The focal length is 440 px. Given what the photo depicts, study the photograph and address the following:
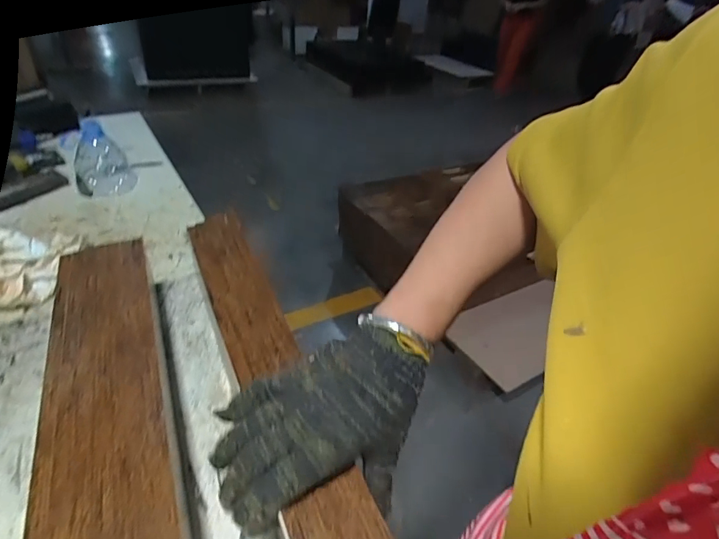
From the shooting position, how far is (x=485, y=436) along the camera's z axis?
4.712 ft

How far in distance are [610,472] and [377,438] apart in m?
0.176

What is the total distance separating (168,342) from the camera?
1.723ft

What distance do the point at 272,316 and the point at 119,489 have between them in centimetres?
19.5

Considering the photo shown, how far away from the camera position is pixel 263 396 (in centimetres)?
33.8

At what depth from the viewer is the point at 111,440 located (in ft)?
1.072

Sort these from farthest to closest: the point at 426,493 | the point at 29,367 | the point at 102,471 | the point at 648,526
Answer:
the point at 426,493, the point at 29,367, the point at 102,471, the point at 648,526

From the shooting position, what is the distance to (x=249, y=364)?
38.9 cm

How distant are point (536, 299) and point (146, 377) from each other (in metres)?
1.474

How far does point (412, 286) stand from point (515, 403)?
1.363 metres

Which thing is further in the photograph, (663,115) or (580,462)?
(663,115)

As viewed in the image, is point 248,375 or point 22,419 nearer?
point 248,375

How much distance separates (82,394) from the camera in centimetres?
35.5

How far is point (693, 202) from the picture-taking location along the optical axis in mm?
178

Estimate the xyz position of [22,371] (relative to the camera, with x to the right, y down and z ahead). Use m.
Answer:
(-0.367, 0.111, 0.481)

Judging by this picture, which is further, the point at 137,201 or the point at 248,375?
the point at 137,201

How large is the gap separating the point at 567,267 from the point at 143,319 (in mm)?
377

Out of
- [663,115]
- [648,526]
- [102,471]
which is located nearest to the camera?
[648,526]

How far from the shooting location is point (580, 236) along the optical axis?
23.8 cm

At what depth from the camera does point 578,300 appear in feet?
0.716

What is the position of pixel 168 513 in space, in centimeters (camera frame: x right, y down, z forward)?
(-12.4, 15.9, 28.7)

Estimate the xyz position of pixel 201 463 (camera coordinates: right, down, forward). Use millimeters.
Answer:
(-146, 179, 407)

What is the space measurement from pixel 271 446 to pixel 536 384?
1.476 meters
